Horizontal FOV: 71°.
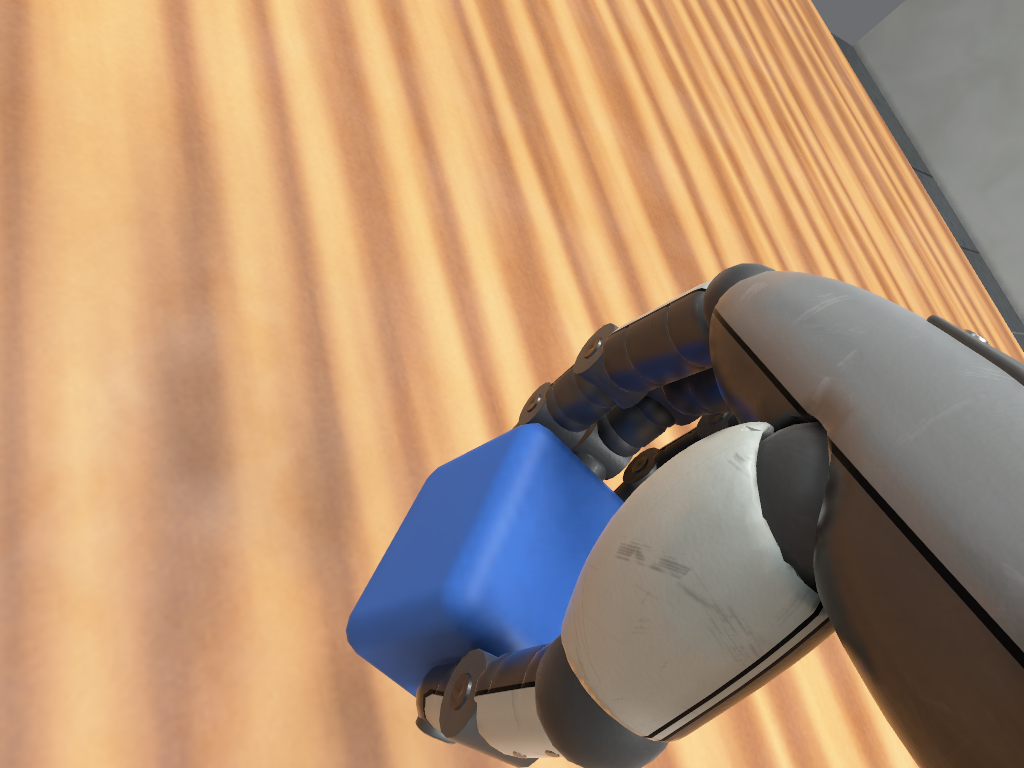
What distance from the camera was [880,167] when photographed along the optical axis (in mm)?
784

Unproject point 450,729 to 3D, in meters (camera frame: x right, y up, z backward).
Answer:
(-0.010, -0.054, -0.112)

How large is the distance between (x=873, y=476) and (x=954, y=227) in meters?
5.30

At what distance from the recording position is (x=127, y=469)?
7.88 inches

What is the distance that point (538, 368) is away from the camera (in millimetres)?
317

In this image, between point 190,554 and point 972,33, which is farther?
point 972,33

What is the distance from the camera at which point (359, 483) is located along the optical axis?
0.24 meters

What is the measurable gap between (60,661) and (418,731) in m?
0.10

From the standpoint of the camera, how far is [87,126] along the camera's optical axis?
24.2 centimetres

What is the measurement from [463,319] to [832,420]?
23.9 centimetres

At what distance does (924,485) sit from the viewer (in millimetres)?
60

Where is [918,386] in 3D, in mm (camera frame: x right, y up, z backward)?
(39, 0, -69)

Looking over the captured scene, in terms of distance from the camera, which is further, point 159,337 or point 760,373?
point 159,337

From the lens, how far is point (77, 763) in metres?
0.17

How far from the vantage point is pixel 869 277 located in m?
0.61

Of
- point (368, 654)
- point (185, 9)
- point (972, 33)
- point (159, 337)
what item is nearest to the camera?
point (368, 654)

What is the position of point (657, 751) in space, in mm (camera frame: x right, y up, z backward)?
(18, -46, -89)

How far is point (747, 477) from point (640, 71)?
0.52 meters

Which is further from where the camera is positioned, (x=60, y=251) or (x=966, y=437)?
(x=60, y=251)

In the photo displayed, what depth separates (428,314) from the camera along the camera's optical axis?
0.963 feet

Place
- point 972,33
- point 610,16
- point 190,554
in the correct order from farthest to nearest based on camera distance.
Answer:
point 972,33 → point 610,16 → point 190,554

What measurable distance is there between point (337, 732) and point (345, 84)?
0.884ft

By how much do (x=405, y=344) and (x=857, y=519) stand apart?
0.750ft
